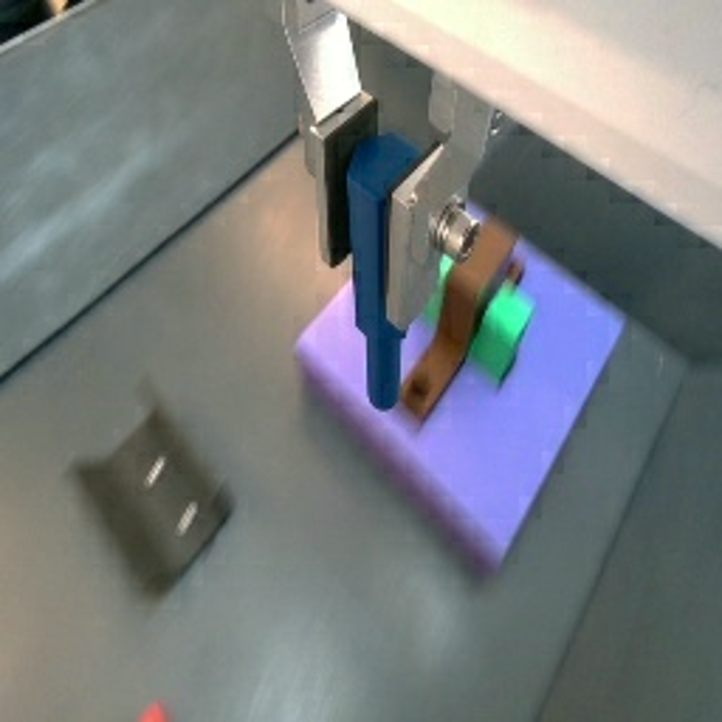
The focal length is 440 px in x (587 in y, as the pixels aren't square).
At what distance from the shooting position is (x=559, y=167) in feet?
1.601

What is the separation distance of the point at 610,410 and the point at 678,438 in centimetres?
5.9

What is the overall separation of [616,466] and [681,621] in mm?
129

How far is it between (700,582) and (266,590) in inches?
13.35

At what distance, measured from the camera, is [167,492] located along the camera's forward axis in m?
0.412

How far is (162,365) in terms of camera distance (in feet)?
1.563

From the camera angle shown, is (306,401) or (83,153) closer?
(306,401)

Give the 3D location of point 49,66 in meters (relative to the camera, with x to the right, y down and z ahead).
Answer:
(-0.336, -0.245, 0.483)

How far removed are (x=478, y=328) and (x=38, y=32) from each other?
52.3cm

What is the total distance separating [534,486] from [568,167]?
0.281 metres

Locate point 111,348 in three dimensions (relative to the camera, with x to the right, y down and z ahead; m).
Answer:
(-0.269, -0.010, 0.486)

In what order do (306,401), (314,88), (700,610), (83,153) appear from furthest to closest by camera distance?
(83,153), (306,401), (700,610), (314,88)

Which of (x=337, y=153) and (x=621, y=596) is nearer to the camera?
(x=337, y=153)

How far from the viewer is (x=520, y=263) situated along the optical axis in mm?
454

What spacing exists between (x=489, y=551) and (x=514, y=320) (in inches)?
5.57

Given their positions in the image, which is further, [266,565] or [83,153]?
[83,153]

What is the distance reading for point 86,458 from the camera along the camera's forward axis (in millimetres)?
432

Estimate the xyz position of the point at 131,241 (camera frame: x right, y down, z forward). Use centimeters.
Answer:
(-26.8, -10.8, 52.8)

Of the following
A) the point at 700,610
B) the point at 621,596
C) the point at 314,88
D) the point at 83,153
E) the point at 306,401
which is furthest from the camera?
the point at 83,153

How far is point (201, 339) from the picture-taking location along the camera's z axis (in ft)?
1.607

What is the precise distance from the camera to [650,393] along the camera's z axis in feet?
1.506

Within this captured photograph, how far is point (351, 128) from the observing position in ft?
0.425

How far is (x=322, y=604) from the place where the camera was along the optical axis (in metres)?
0.375
